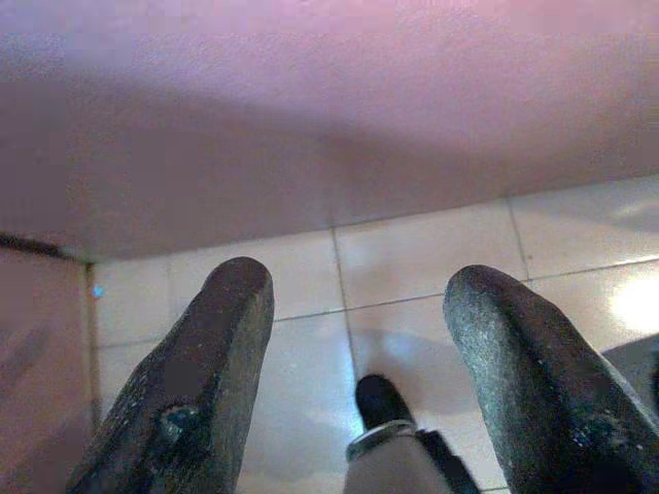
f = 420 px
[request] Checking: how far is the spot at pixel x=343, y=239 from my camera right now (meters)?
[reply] 0.681
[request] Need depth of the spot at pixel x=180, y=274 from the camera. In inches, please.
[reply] 27.6
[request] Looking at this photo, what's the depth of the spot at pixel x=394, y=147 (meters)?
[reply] 0.380
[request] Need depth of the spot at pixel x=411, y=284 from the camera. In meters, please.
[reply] 0.656
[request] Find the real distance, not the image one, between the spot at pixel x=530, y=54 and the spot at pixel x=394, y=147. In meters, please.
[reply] 0.137
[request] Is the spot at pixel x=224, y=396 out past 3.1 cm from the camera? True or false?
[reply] True
